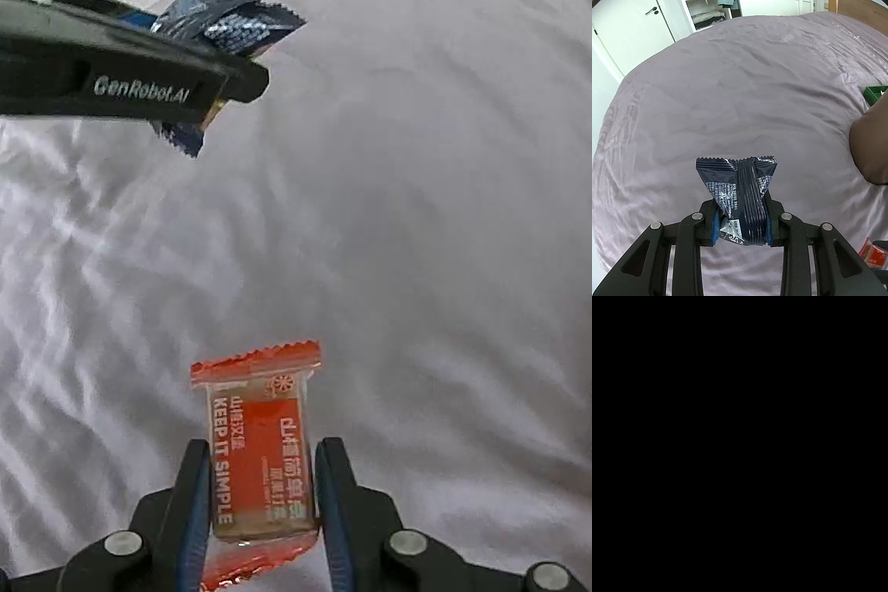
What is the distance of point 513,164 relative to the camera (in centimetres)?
21.2

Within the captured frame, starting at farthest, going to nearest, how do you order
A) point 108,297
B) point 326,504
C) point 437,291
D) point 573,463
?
point 108,297, point 437,291, point 573,463, point 326,504

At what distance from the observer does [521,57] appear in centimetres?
24.7

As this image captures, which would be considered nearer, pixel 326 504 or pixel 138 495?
pixel 326 504

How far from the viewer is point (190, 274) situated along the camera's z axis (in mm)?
211

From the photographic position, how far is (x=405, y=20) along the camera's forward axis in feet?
0.908

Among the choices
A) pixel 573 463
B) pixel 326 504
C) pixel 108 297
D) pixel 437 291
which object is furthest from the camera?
pixel 108 297

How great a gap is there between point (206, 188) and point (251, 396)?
0.477 ft

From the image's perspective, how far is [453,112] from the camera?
0.233 m

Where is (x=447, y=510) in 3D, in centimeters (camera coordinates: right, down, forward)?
(5.5, 7.4, 15.1)

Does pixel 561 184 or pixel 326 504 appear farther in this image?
pixel 561 184

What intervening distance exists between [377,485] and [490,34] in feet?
0.910

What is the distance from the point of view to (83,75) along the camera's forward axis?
0.086 metres

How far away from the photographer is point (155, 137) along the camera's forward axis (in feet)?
0.849

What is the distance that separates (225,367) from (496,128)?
0.193 m

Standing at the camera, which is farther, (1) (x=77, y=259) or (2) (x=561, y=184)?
(1) (x=77, y=259)

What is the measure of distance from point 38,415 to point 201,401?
80 millimetres

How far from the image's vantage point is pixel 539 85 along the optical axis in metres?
0.234

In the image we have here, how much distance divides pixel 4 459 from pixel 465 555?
0.652 ft

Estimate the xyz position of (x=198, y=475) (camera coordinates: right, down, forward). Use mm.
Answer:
(-21, 39, 98)

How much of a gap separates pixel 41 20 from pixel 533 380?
0.640 ft

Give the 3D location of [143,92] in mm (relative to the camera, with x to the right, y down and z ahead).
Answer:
(-34, -47, 98)

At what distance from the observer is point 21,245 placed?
0.239 meters
